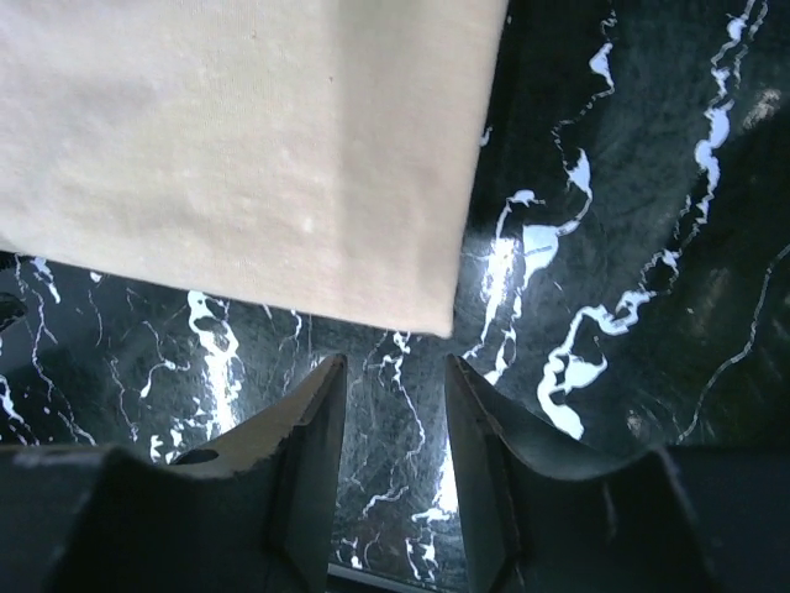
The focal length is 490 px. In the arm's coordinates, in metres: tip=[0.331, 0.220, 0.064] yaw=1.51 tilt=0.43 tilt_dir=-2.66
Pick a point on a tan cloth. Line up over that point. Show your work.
Tan cloth: pixel (264, 151)
Where the gripper would land: (425, 287)
Offset right in the picture ≈ -0.061 m
Offset up in the picture ≈ 0.052 m
Picture right, in the arm's axes = (cos(yaw), sin(yaw)) = (cos(1.51), sin(1.51)) = (0.061, 0.998)
Picture up, in the arm's axes = (-sin(yaw), cos(yaw)) = (-0.998, 0.061)
Move = offset right × picture right + offset up × picture up = -0.061 × (0.061, 0.998) + 0.052 × (-0.998, 0.061) = (-0.056, -0.058) m
Goal = tip + move = (0.331, 0.220) + (-0.056, -0.058) = (0.275, 0.162) m
Distance to move = √((-0.056)² + (-0.058)²) = 0.081 m
Lined up before moving (within 0.02 m)? 0.081 ≥ 0.02, so no
